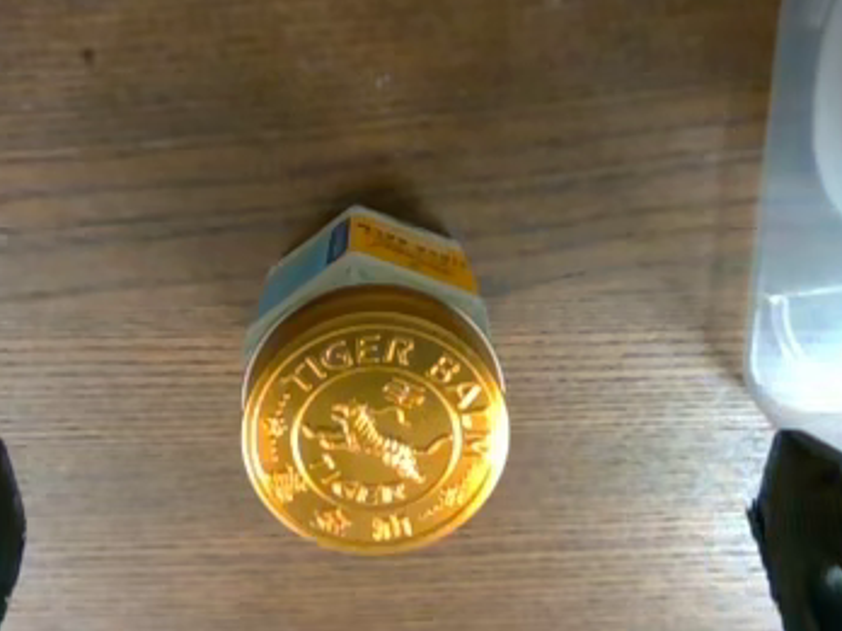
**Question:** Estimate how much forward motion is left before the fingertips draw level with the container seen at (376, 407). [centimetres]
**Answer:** approximately 1.5 centimetres

